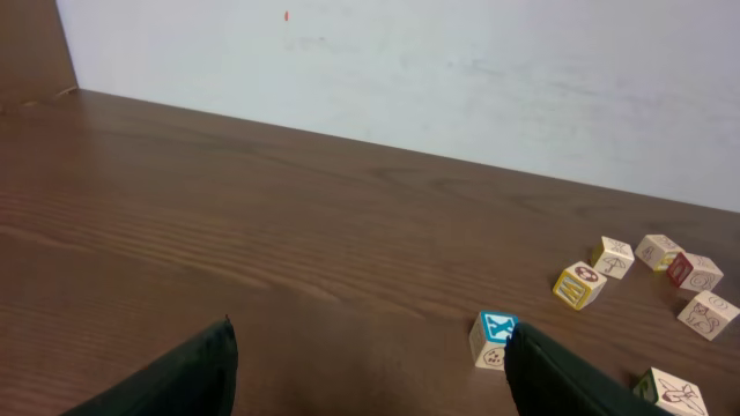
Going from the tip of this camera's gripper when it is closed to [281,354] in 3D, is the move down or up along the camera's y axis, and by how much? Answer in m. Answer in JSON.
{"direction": "down", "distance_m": 0.072}

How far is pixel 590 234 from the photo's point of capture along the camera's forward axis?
0.475 m

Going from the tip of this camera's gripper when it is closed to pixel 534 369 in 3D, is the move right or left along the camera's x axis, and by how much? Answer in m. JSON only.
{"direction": "right", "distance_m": 0.037}

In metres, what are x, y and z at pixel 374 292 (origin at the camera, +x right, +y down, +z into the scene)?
(0.001, 0.075, 0.336)

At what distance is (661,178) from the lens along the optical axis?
575 millimetres

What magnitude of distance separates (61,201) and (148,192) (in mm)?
78

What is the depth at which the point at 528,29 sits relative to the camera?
1.630ft

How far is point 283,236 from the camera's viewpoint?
38.3 centimetres

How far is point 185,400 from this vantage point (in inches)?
2.89

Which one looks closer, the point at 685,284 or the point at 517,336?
the point at 517,336

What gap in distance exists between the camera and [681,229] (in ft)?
1.707

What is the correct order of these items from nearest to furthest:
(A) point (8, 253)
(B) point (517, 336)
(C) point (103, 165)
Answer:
(B) point (517, 336), (A) point (8, 253), (C) point (103, 165)

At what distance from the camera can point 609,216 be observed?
52.1cm

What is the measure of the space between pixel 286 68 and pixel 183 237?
0.321 m

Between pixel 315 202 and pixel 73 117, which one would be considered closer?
pixel 315 202

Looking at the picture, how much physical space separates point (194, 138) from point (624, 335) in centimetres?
56.9

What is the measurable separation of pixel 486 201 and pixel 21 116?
65.5 cm

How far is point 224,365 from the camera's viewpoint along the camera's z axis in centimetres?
9.1

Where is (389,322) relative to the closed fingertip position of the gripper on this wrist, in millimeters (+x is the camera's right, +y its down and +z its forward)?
(15, 60, 214)

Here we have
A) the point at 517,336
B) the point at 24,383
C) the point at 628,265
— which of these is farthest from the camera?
the point at 628,265

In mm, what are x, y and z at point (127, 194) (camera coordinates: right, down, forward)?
(-265, -15, 403)

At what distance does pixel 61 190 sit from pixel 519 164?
0.599 meters

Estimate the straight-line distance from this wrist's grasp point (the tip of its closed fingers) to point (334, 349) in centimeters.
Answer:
20.0

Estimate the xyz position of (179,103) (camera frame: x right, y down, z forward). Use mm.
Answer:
(-321, -176, 621)

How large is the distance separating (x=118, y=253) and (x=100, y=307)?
0.064 metres

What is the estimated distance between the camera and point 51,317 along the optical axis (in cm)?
26.8

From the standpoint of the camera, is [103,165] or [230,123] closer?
[103,165]
